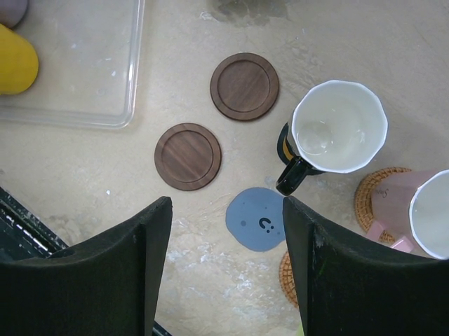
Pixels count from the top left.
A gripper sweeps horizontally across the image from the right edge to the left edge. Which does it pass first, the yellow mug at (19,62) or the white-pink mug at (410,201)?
the white-pink mug
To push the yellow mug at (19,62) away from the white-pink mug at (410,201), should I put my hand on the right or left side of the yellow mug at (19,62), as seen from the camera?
right
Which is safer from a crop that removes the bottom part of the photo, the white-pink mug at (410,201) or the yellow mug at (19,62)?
the yellow mug
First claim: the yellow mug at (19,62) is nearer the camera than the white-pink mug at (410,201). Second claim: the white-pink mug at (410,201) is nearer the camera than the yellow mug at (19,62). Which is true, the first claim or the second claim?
the second claim
